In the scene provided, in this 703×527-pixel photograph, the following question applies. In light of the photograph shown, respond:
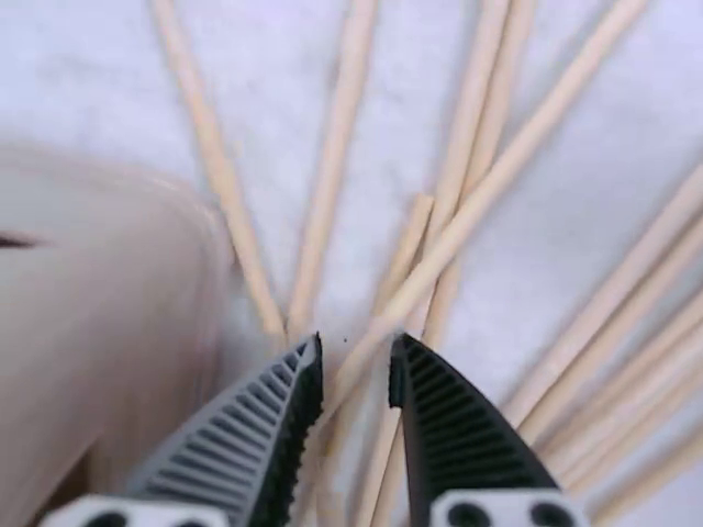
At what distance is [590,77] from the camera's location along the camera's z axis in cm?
12.0

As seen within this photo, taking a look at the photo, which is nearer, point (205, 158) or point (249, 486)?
point (249, 486)

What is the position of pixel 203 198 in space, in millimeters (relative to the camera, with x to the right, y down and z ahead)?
(-38, -16, 138)

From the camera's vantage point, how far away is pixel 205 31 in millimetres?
121

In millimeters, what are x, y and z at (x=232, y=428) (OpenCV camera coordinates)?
(-21, 34, 99)

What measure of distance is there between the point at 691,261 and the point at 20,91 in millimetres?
181

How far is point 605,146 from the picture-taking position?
0.127m

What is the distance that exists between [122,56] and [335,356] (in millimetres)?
100

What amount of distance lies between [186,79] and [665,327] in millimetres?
144

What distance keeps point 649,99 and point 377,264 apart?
7.9 cm

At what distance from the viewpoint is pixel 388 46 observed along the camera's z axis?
120 millimetres

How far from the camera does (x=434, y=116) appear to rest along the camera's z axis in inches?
4.98

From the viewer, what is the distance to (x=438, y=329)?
0.476 ft

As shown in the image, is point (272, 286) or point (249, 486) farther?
point (272, 286)

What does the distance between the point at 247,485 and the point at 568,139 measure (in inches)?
4.27

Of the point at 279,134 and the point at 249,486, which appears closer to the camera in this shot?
the point at 249,486

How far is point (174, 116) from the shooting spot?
0.425 ft

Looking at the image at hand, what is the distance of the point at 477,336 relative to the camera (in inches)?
5.83

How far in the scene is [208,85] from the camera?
0.126 m

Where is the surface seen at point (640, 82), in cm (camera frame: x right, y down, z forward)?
(7.3, -4.2, 12.1)

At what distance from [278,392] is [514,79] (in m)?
0.093
